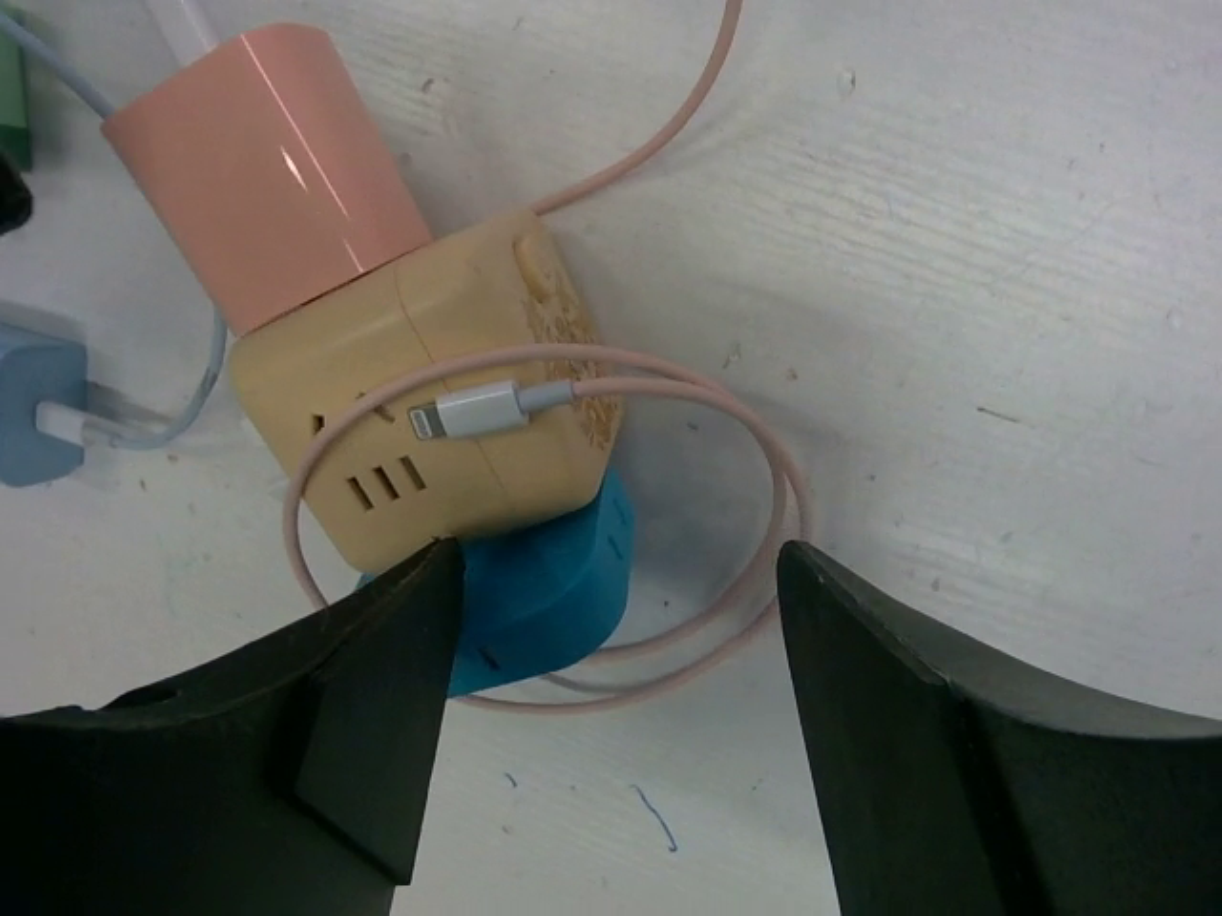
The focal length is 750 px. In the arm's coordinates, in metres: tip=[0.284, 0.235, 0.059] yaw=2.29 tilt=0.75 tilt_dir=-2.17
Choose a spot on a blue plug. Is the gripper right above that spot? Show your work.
Blue plug: pixel (545, 596)
Spot straight below the gripper: (625, 552)
Gap right in the image ≈ -0.013 m
Gap up in the image ≈ -0.006 m
Image right, in the arm's axes = (cos(yaw), sin(yaw)) = (cos(2.29), sin(2.29)) = (-0.659, 0.752)
Image up, in the arm's axes = (-sin(yaw), cos(yaw)) = (-0.752, -0.659)
Move = gap right × image right + gap up × image up = -0.013 × (-0.659, 0.752) + (-0.006) × (-0.752, -0.659) = (0.013, -0.006) m
Goal = tip + move = (0.284, 0.235) + (0.013, -0.006) = (0.297, 0.229) m
Length of the move = √(0.013² + (-0.006)²) = 0.014 m
Lined up (within 0.02 m)? 0.014 < 0.02, so yes
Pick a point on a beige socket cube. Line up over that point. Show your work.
Beige socket cube: pixel (489, 287)
Spot straight below the gripper: (625, 552)
Gap right in the image ≈ -0.020 m
Gap up in the image ≈ 0.052 m
Image right, in the arm's axes = (cos(yaw), sin(yaw)) = (cos(2.29), sin(2.29)) = (-0.659, 0.752)
Image up, in the arm's axes = (-sin(yaw), cos(yaw)) = (-0.752, -0.659)
Move = gap right × image right + gap up × image up = -0.020 × (-0.659, 0.752) + 0.052 × (-0.752, -0.659) = (-0.026, -0.049) m
Goal = tip + move = (0.284, 0.235) + (-0.026, -0.049) = (0.258, 0.186) m
Length of the move = √((-0.026)² + (-0.049)²) = 0.055 m
Lined up to begin with (within 0.02 m)? 0.055 ≥ 0.02, so no
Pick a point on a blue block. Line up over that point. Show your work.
Blue block: pixel (44, 367)
Spot straight below the gripper: (625, 552)
Gap right in the image ≈ -0.179 m
Gap up in the image ≈ 0.037 m
Image right, in the arm's axes = (cos(yaw), sin(yaw)) = (cos(2.29), sin(2.29)) = (-0.659, 0.752)
Image up, in the arm's axes = (-sin(yaw), cos(yaw)) = (-0.752, -0.659)
Move = gap right × image right + gap up × image up = -0.179 × (-0.659, 0.752) + 0.037 × (-0.752, -0.659) = (0.090, -0.159) m
Goal = tip + move = (0.284, 0.235) + (0.090, -0.159) = (0.374, 0.076) m
Length of the move = √(0.090² + (-0.159)²) = 0.183 m
Lined up to begin with (within 0.02 m)? 0.183 ≥ 0.02, so no
